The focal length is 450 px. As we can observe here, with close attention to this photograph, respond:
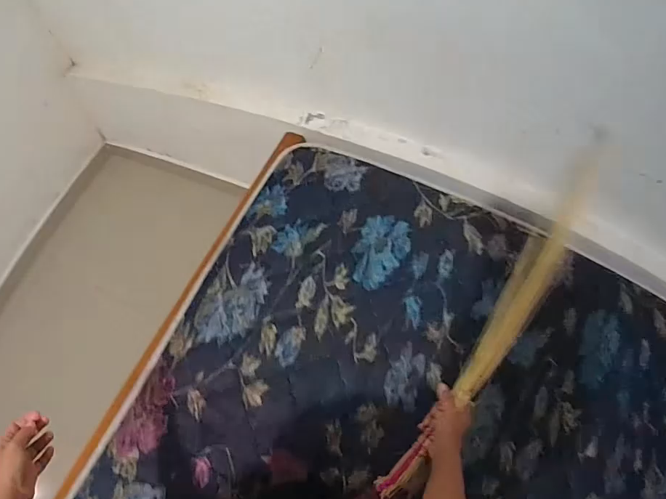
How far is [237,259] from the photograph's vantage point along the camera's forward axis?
101.7 centimetres

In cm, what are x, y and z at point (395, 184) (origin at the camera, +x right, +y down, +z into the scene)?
(16.2, -16.6, 113.2)

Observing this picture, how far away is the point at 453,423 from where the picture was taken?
0.65 meters

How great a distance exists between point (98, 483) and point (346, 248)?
77.4cm

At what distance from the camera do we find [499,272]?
0.99 metres

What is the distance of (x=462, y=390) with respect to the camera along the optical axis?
675 millimetres

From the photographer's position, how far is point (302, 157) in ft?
3.82

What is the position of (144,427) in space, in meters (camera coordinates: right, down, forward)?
(-0.389, 0.384, 0.836)

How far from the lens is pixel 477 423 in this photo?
853 millimetres

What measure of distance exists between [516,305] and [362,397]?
0.37 m

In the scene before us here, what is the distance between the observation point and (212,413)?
0.87 m

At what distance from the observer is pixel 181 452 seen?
82.2cm

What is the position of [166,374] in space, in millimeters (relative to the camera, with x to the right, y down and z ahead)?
(-354, 273, 895)

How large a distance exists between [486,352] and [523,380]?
0.944ft

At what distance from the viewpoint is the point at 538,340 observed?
3.064ft

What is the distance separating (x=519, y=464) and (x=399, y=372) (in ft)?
1.14
